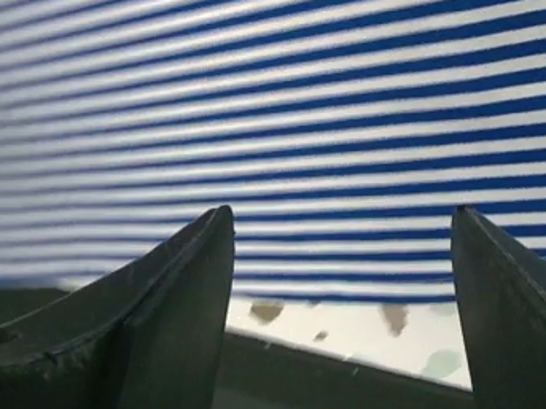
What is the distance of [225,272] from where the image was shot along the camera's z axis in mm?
141

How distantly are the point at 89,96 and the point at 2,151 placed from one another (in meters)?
0.079

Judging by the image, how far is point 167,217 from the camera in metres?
0.313

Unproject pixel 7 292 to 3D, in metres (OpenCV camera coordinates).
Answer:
(-0.160, 0.052, 0.405)

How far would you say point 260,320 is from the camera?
0.312 meters

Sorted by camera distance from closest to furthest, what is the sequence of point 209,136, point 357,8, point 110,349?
point 110,349
point 357,8
point 209,136

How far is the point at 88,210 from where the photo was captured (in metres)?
0.340

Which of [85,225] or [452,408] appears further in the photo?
[85,225]

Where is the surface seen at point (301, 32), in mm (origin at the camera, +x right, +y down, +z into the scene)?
(11, -66, 236)

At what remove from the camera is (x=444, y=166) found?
23.0cm

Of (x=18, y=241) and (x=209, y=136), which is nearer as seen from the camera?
(x=209, y=136)

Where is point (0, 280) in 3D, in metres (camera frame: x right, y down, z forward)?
(-0.163, 0.045, 0.404)

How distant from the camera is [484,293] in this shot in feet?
0.366

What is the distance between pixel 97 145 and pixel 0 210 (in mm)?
97

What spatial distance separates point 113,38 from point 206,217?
0.173 metres

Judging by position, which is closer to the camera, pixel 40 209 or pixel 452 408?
pixel 452 408

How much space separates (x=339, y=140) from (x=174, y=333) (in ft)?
0.519

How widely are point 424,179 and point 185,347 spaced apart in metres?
0.150

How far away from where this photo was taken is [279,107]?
0.838ft

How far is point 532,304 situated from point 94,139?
0.265 meters

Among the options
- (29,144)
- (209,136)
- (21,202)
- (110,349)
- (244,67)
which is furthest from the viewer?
(21,202)

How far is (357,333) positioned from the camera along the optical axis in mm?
285

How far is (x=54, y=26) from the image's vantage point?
11.69 inches
